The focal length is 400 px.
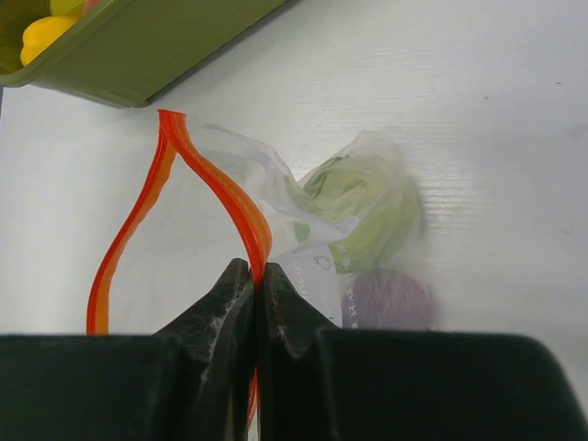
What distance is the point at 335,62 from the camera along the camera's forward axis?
1.331ft

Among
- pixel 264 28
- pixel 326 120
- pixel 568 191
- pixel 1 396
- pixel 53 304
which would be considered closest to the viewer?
pixel 1 396

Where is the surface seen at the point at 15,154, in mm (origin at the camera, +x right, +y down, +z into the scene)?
(-444, -105, 591)

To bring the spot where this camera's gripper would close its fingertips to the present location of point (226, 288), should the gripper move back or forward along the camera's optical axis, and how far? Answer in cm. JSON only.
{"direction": "back", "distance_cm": 3.7}

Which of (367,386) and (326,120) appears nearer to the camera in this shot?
(367,386)

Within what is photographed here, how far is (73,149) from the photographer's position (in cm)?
54.2

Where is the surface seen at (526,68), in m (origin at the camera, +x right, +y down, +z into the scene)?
(0.193, -0.127, 0.344)

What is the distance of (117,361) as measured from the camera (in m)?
0.03

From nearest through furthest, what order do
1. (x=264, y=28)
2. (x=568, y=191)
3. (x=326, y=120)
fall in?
(x=568, y=191)
(x=326, y=120)
(x=264, y=28)

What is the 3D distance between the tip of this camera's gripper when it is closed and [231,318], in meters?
0.06

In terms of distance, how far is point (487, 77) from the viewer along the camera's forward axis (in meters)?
0.35

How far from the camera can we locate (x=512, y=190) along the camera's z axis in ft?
1.12

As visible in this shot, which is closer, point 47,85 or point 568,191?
point 568,191

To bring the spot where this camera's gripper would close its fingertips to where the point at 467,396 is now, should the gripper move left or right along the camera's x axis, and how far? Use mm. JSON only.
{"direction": "right", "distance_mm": 28}

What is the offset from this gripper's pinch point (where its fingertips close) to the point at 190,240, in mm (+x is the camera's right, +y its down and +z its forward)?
(-102, 5, 289)

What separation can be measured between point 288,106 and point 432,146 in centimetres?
15.1

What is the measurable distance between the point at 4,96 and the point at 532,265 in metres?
0.77

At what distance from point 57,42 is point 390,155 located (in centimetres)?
31.2

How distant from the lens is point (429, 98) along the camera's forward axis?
14.58 inches

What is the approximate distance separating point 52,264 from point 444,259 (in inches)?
20.26

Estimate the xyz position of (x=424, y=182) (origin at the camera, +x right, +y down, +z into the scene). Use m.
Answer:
(0.116, -0.034, 0.368)

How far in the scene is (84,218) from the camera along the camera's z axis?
525 millimetres

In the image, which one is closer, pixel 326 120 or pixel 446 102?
pixel 446 102

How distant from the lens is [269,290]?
0.11m

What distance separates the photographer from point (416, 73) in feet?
1.23

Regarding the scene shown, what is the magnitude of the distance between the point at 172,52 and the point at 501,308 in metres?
0.40

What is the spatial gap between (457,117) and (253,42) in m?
0.23
